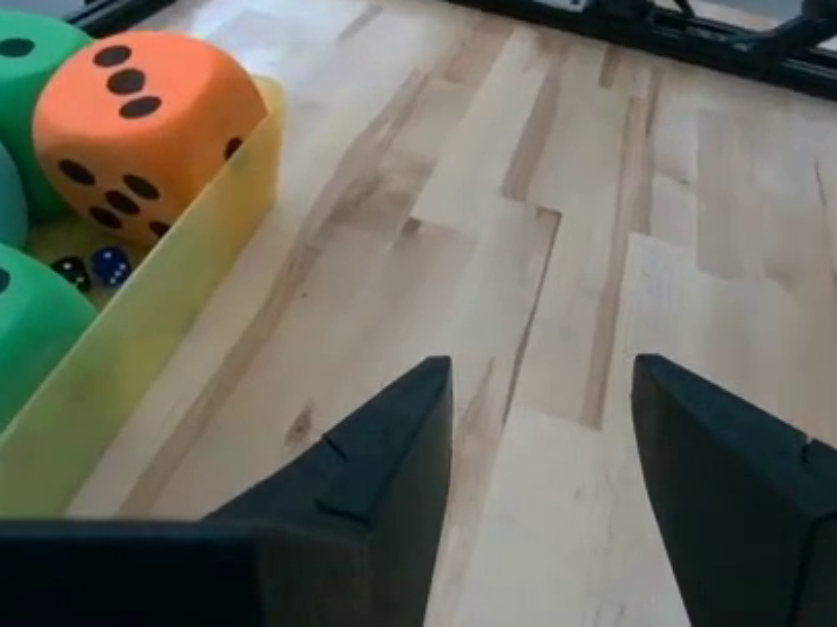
Q: A person stands in front of the camera, facing it. Which of their hands, left or right, is nearer to the orange die at pixel (x=149, y=109)?
A) right
B) left
A: A) right
Q: If something struck the yellow tray at pixel (x=21, y=482) on its left as seen in the photo, would the yellow tray at pixel (x=21, y=482) move toward the edge or the middle of the frame?
A) the middle
B) the edge
A: A) the middle
